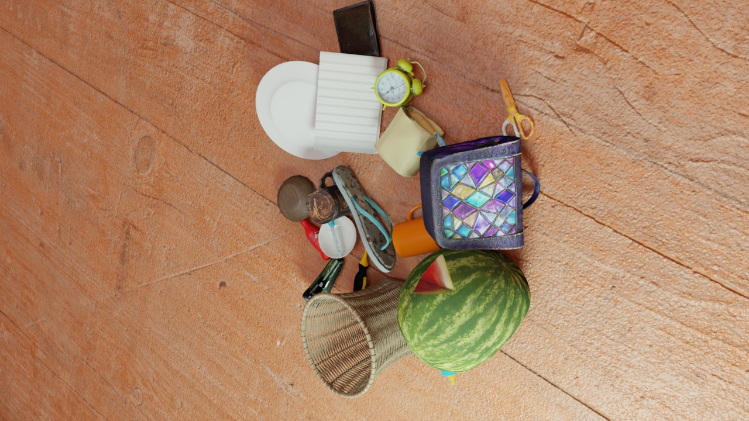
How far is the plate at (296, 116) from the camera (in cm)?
121.7
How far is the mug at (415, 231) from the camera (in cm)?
116.2
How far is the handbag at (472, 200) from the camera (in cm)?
102.6
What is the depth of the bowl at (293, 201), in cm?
132.6
